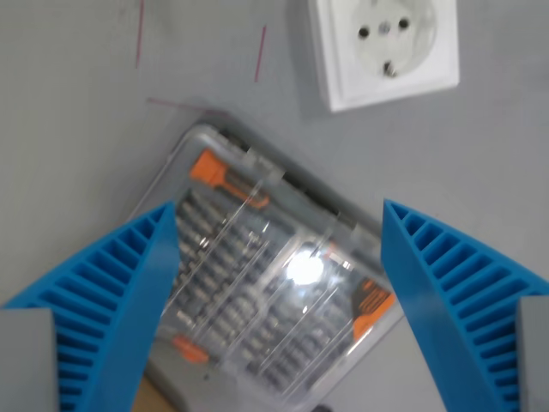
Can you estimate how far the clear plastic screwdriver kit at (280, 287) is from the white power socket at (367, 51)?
Approximately 14.7 cm.
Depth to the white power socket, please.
Approximately 25.1 cm.
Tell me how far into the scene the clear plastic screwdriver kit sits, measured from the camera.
Approximately 32.0 cm.
